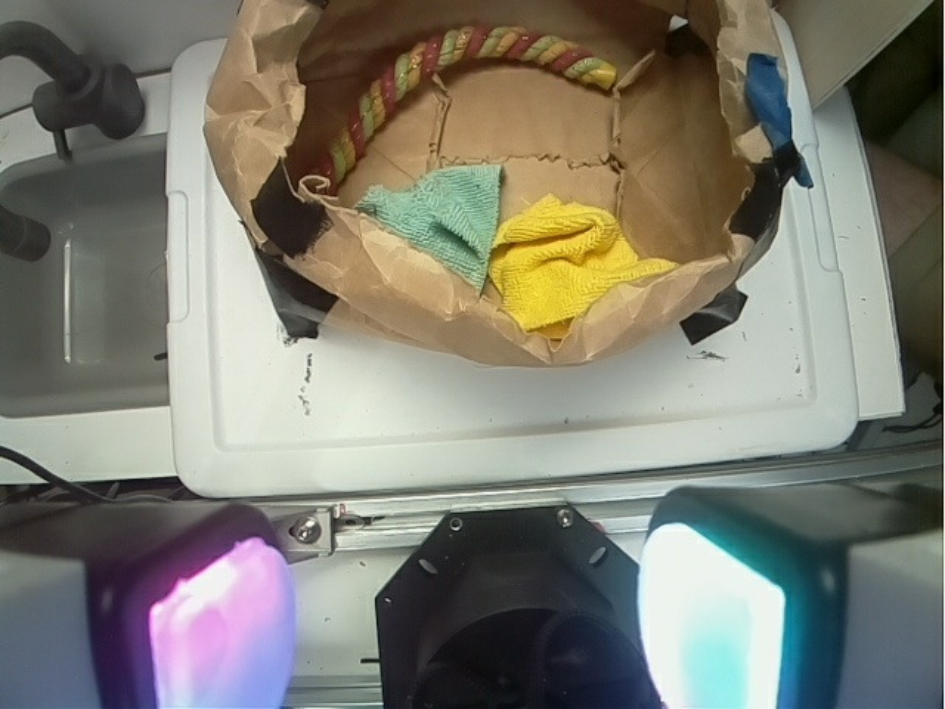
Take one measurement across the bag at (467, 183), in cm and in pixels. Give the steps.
Actual size ~ 21.0 cm
Endpoints: (222, 183), (784, 183)
Apparent size = 784 - 222 = 562 px
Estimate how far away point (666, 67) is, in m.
0.283
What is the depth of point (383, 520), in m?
0.281
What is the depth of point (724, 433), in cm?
27.6
